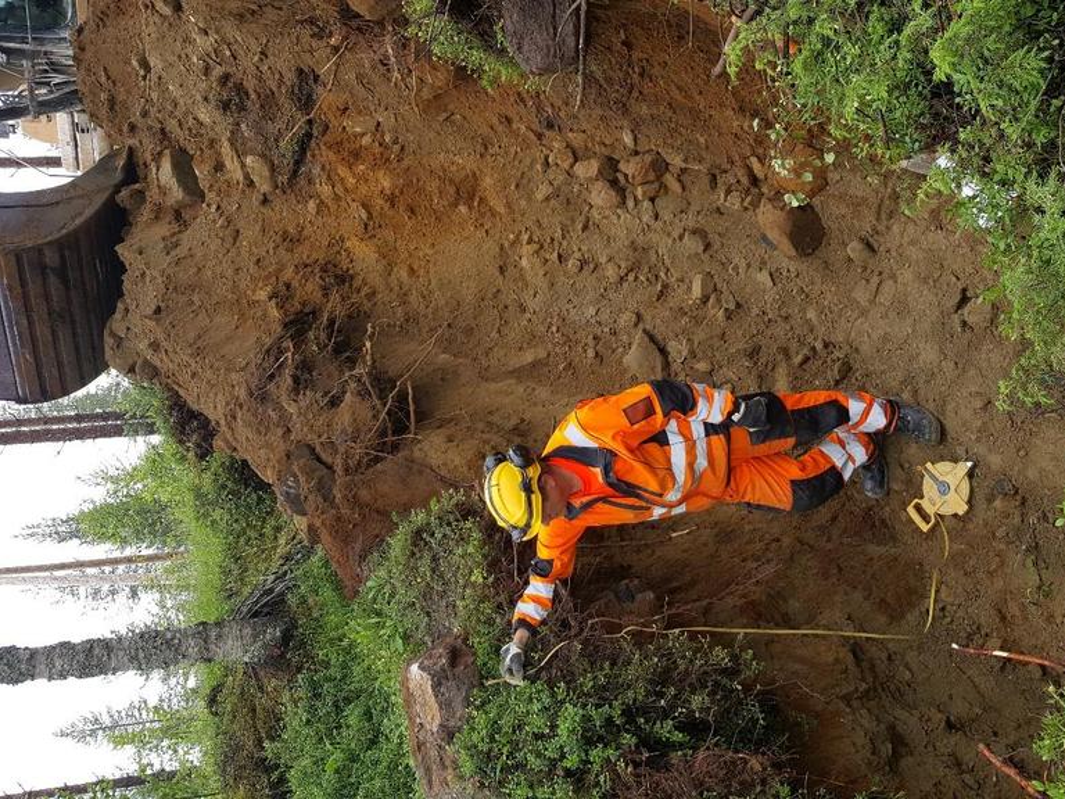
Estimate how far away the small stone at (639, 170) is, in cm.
560.9
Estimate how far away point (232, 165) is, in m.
6.756
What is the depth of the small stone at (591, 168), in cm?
573.8
